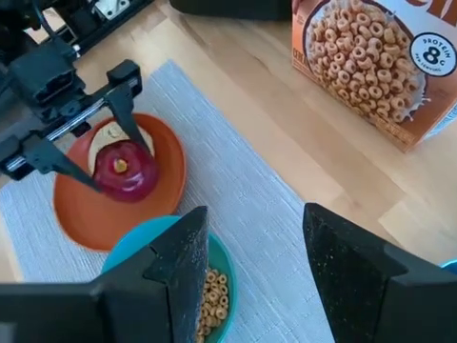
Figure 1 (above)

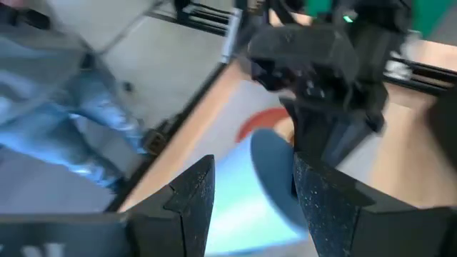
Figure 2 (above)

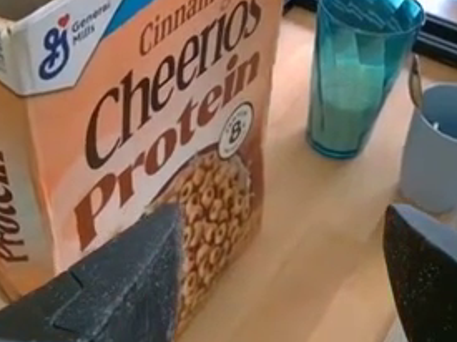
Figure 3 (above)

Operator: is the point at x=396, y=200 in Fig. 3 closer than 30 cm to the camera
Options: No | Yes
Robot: No
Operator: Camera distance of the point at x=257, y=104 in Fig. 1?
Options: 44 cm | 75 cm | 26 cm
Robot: 44 cm
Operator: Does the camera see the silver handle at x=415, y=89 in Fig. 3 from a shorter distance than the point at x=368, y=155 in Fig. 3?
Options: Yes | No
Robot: Yes
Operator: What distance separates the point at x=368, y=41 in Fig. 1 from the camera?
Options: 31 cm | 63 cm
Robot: 31 cm
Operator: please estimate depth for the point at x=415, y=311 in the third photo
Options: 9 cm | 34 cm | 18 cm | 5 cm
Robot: 9 cm
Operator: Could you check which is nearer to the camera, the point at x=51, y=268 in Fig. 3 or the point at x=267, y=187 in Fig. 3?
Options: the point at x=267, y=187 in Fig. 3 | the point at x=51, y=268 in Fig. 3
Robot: the point at x=51, y=268 in Fig. 3
